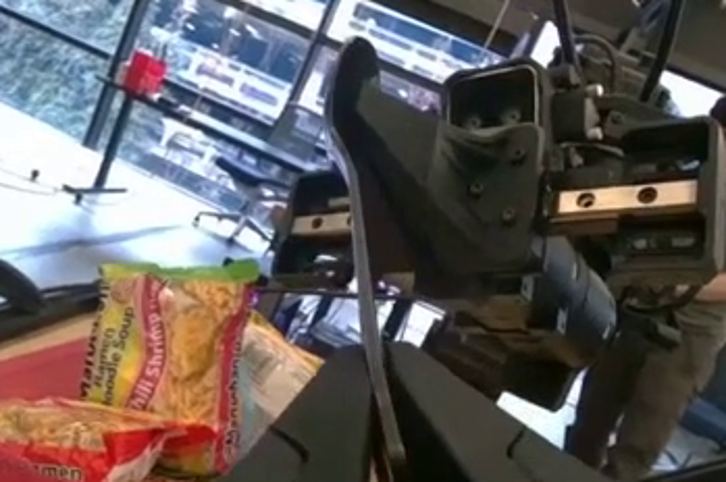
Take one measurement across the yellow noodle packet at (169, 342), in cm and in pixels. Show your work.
Real span ~ 12.8 cm
Opposite edges: (164, 467), (173, 268)
Span in the image = sqrt((173 - 164)**2 + (467 - 268)**2) = 199 px
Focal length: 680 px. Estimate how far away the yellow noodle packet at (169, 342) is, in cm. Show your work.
Depth = focal length * real span / span in the image = 680 * 12.8 / 199 = 43.7 cm
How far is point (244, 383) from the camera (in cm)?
51.1
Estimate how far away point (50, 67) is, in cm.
474.8
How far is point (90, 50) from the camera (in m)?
4.664
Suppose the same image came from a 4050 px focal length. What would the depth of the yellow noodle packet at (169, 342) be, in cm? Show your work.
Depth = focal length * real span / span in the image = 4050 * 12.8 / 199 = 260.5 cm
